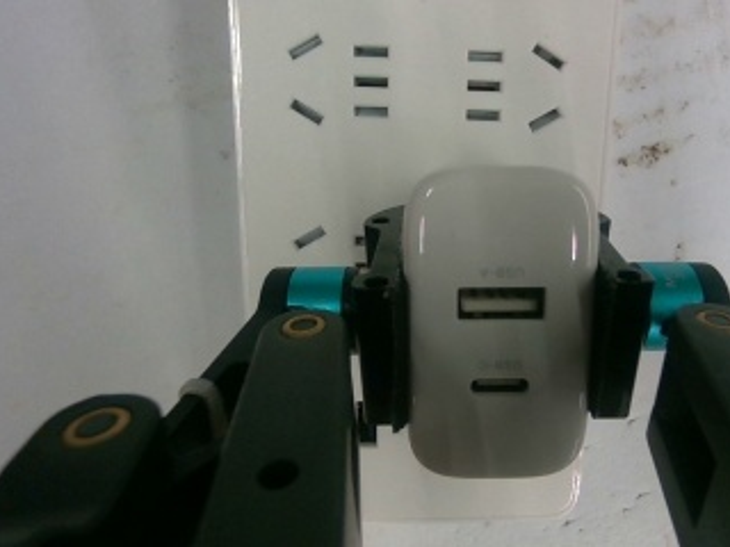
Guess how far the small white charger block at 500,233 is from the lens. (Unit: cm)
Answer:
8.3
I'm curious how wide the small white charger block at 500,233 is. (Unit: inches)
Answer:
1.2
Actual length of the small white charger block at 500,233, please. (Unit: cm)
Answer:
5.6
